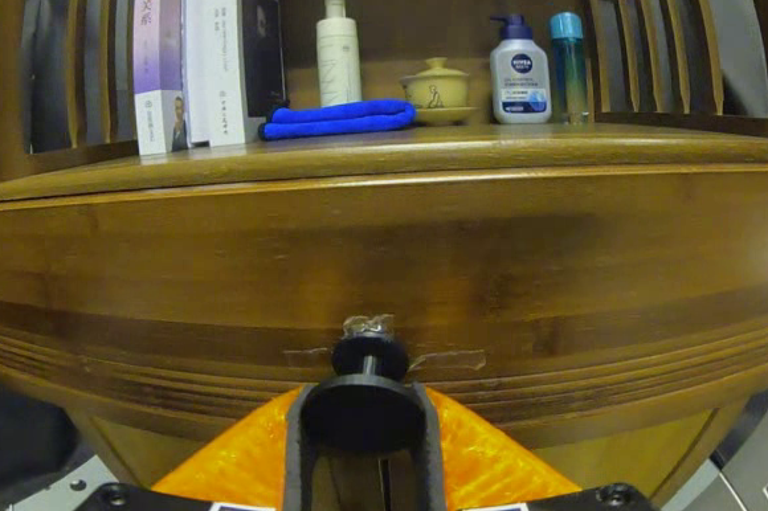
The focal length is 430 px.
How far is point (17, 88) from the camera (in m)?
0.229
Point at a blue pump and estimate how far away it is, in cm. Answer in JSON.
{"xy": [518, 72], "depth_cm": 41.6}
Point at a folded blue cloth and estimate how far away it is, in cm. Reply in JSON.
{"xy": [338, 119], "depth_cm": 37.8}
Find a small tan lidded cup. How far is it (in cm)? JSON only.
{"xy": [437, 88], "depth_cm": 42.7}
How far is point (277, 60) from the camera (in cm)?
47.8
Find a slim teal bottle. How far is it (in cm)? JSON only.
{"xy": [570, 65], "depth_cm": 41.1}
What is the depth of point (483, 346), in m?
0.164
